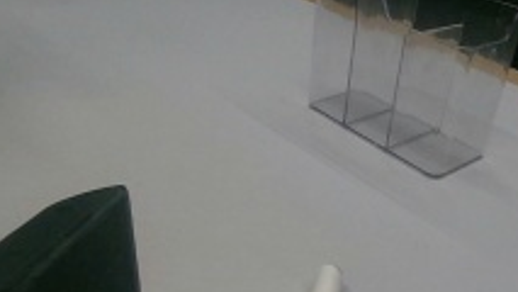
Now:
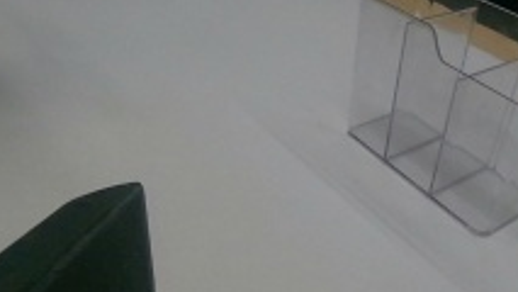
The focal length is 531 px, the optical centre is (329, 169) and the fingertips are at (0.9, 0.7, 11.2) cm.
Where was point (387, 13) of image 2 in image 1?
out of view
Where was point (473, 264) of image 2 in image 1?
[429, 199]
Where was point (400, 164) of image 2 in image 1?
[358, 127]
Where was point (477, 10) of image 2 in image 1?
out of view
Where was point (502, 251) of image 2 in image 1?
[454, 190]
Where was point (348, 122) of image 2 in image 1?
[309, 99]
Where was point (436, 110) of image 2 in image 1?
[386, 89]
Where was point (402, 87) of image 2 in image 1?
[355, 71]
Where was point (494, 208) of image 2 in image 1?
[444, 157]
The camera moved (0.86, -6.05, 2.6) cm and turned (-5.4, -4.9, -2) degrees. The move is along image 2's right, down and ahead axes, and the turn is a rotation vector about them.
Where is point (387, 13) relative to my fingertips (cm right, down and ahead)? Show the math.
In image 1: out of view, so can't triangulate
Depth ≈ 29.9 cm
Right of the camera = (x − centre x) × depth / focal length = (387 − 329) × 29.9 / 531 = 3.3 cm
Down from the camera = (y − centre y) × depth / focal length = (13 − 169) × 29.9 / 531 = -8.8 cm
From the fingertips = (right, down, depth) − fingertips = (3.3, -8.8, 29.9) − (0.9, 0.7, 11.2) = (2.4, -9.5, 18.7) cm
Between the fingers? no
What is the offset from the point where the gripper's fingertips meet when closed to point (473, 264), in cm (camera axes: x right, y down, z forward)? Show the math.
In image 1: (429, 199)
Lens distortion: small
Corrected for the turn = (429, 199) rotated by (5.4, 4.9, 2) degrees = (477, 153)
Parallax in y = 153 − 264 = -111 px
Pixels from centre = 153 − 169 = -16 px
Depth = (focal length × move down − pixels from centre × move ahead) / parallax = (531 × (-6.05) − (-16) × 2.6) / (-111) = (-3212.55 − (-41.6)) / (-111) = -3170.95 / (-111) = 28.6 cm
Right of the camera = (x − centre x) × depth / focal length = (473 − 329) × 28.6 / 531 = 7.8 cm
Down from the camera = (y − centre y) × depth / focal length = (264 − 169) × 28.6 / 531 = 5.1 cm
From the fingertips = (right, down, depth) − fingertips = (7.8, 5.1, 28.6) − (0.9, 0.7, 11.2) = (6.9, 4.4, 17.4) cm
Between the fingers? no
